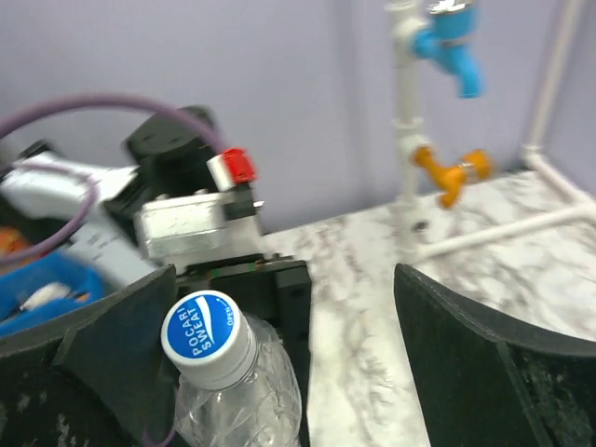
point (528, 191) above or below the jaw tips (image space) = Above.
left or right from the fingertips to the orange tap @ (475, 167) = Right.
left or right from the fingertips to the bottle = Left.
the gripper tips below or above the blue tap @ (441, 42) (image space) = Below.
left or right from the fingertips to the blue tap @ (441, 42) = Right.
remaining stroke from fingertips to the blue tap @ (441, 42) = 0.250 meters.
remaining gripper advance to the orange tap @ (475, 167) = 0.252 meters.
